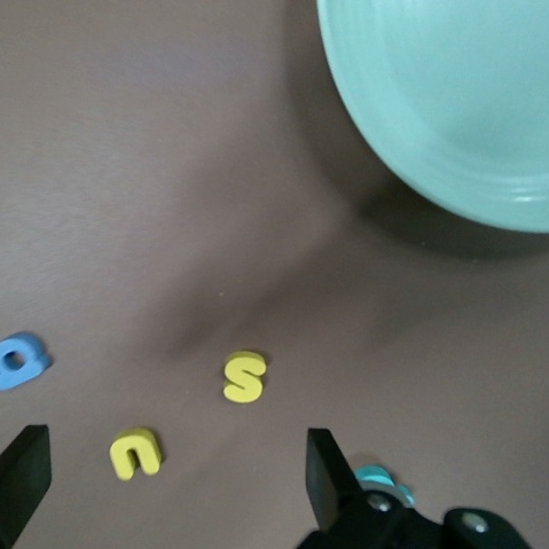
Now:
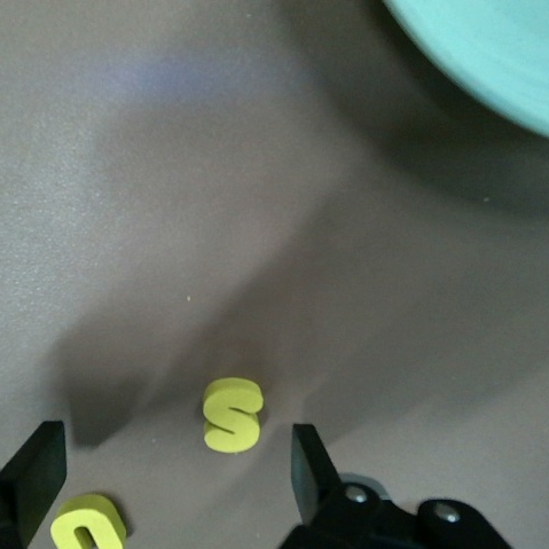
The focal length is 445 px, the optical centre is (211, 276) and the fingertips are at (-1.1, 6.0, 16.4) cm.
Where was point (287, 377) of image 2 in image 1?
[284, 353]
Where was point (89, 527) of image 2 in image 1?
[137, 450]
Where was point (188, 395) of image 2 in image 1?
[214, 359]
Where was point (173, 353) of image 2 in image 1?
[207, 330]
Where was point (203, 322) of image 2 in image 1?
[229, 311]
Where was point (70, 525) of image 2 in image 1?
[124, 447]
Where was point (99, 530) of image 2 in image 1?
[144, 452]
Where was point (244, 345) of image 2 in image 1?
[256, 329]
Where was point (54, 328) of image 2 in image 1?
[127, 307]
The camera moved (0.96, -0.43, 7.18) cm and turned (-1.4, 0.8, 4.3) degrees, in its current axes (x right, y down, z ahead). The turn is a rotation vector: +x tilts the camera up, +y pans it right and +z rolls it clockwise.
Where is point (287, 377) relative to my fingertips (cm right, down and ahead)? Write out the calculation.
Same point in image 1: (284, 353)
Lens distortion: small
Without the rotation = (284, 353) rotated by (1.4, -0.8, -4.3) degrees = (282, 336)
Shift in y = 336 - 377 = -41 px
Pixels from centre = 336 - 276 = 60 px
Depth = (focal length * move down - pixels from centre * move ahead) / shift = (445 * (-0.43) - 60 * 7.18) / (-41) = (-191.35 - 430.8) / (-41) = -622.15 / (-41) = 15.2 cm
Right of the camera = (x - centre x) * depth / focal length = (287 - 211) * 15.2 / 445 = 2.6 cm
Down from the camera = (y - centre y) * depth / focal length = (377 - 276) * 15.2 / 445 = 3.4 cm
Offset = (right, down, depth) - fingertips = (2.6, 3.4, 15.2) - (-1.1, 6.0, 16.4) = (3.7, -2.6, -1.2) cm
Is that point where the fingertips would close? no
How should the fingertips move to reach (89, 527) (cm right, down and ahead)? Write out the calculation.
Same point in image 1: (137, 450)
Lens distortion: small
Without the rotation = (137, 450) rotated by (1.4, -0.8, -4.3) degrees = (144, 443)
Shift in y = 443 - 527 = -84 px
Pixels from centre = 443 - 276 = 167 px
Depth = (focal length * move down - pixels from centre * move ahead) / shift = (445 * (-0.43) - 167 * 7.18) / (-84) = (-191.35 - 1199.06) / (-84) = -1390.41 / (-84) = 16.6 cm
Right of the camera = (x - centre x) * depth / focal length = (89 - 211) * 16.6 / 445 = -4.6 cm
Down from the camera = (y - centre y) * depth / focal length = (527 - 276) * 16.6 / 445 = 9.4 cm
Offset = (right, down, depth) - fingertips = (-4.6, 9.4, 16.6) - (-1.1, 6.0, 16.4) = (-3.5, 3.4, 0.2) cm
Is that point where the fingertips would close? no
